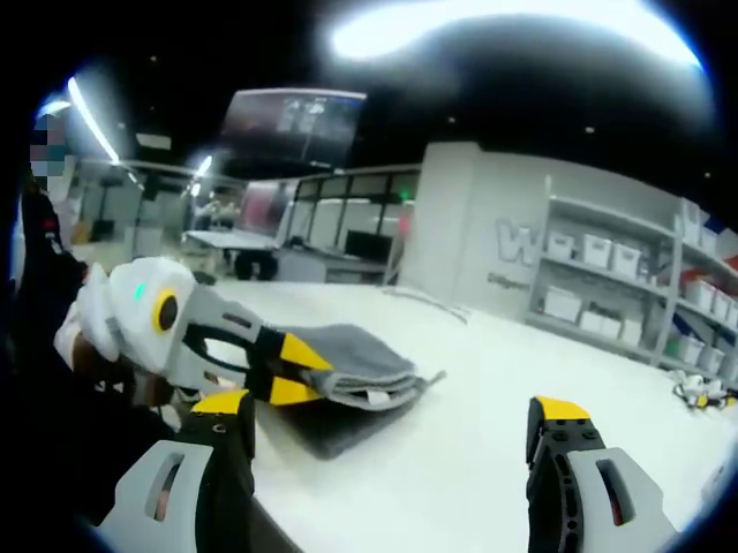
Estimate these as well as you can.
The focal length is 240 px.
(1) Compare the depth of the white table at [484, 461] and pixel [465, 262]. Which is farther?
Solution: Pixel [465, 262]
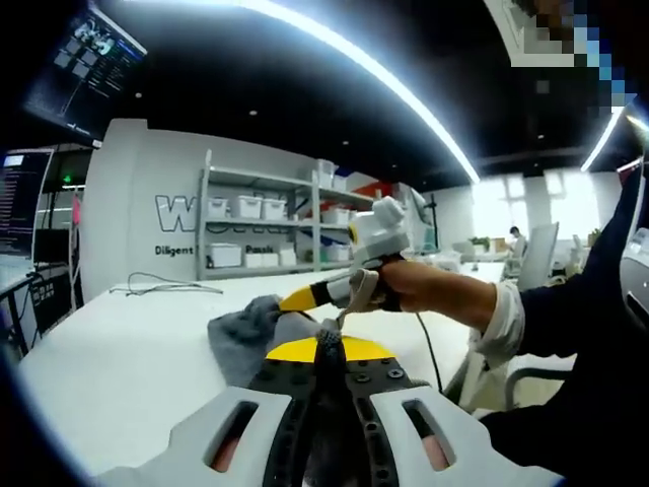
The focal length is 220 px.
(2) Compare the depth of the grey towel at [241, 331] and pixel [410, 91]. Which is farther?
Solution: Pixel [410, 91]
